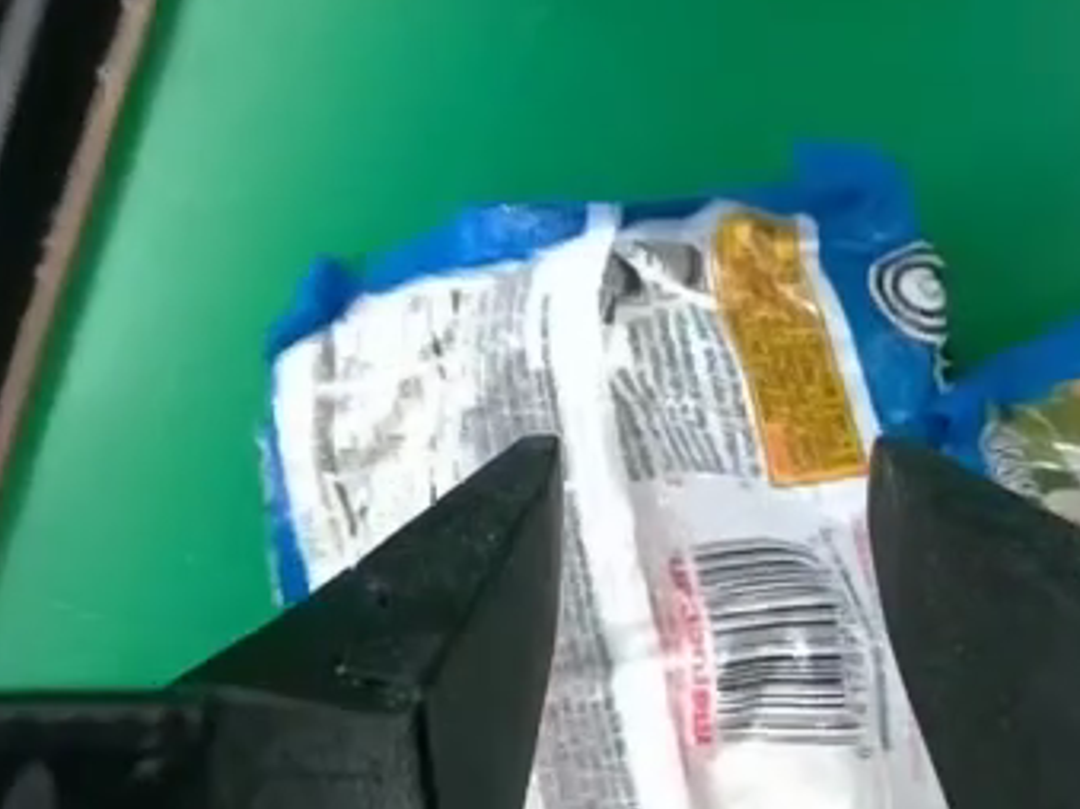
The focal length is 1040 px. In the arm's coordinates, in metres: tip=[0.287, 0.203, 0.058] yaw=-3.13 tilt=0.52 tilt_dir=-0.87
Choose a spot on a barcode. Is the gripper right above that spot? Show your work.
Barcode: at (721, 616)
Where the gripper would land: (782, 450)
Gap right in the picture ≈ -0.009 m
Gap up in the picture ≈ -0.023 m
Picture right, in the arm's axes = (cos(yaw), sin(yaw)) = (cos(-3.13), sin(-3.13)) = (-1.000, -0.012)
Picture up, in the arm's axes = (-sin(yaw), cos(yaw)) = (0.012, -1.000)
Move = gap right * picture right + gap up * picture up = -0.009 * (-1.000, -0.012) + (-0.023) * (0.012, -1.000) = (0.009, 0.023) m
New position = tip + move = (0.287, 0.203) + (0.009, 0.023) = (0.296, 0.226) m
Distance to move = sqrt(0.009^2 + 0.023^2) = 0.025 m
Lined up (within 0.02 m)? 0.025 >= 0.02, so no
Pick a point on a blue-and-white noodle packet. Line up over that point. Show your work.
Blue-and-white noodle packet: at (676, 422)
Where the gripper would land: (782, 450)
Gap right in the picture ≈ -0.015 m
Gap up in the picture ≈ 0.004 m
Picture right, in the arm's axes = (cos(yaw), sin(yaw)) = (cos(-3.13), sin(-3.13)) = (-1.000, -0.012)
Picture up, in the arm's axes = (-sin(yaw), cos(yaw)) = (0.012, -1.000)
Move = gap right * picture right + gap up * picture up = -0.015 * (-1.000, -0.012) + 0.004 * (0.012, -1.000) = (0.015, -0.004) m
New position = tip + move = (0.287, 0.203) + (0.015, -0.004) = (0.302, 0.199) m
Distance to move = sqrt(0.015^2 + (-0.004)^2) = 0.016 m
Lined up already (within 0.02 m)? 0.016 < 0.02, so yes
